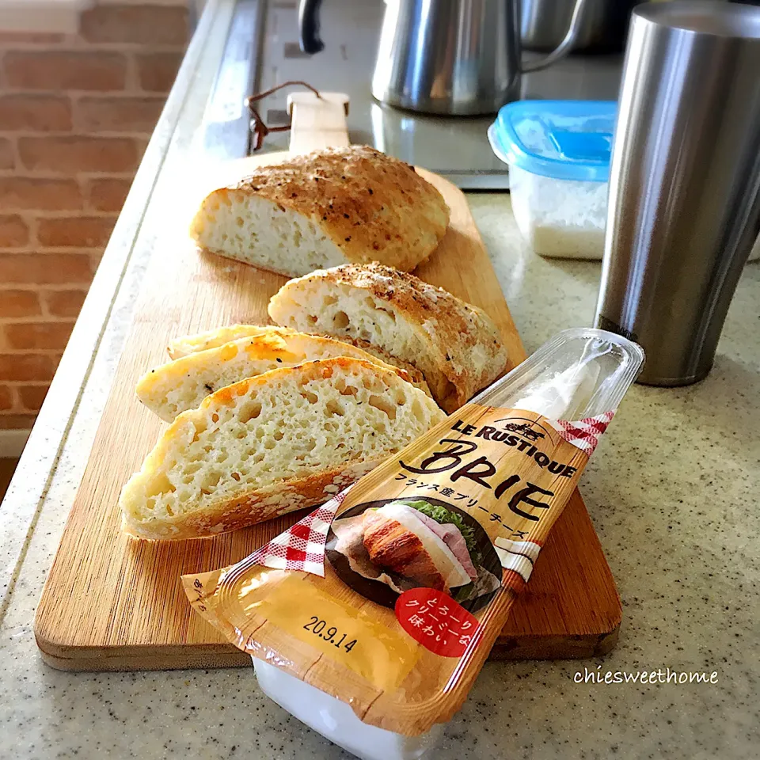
The distance from the plastic container with blue lid located at <558, 172> to the wooden cutting board located at <142, 579> is three hundred twenty millimetres.
In this image, the depth of the wooden cutting board is roughly four hundred forty-nine millimetres.
The span of the wooden cutting board from edge to edge is one hundred ninety-three millimetres.
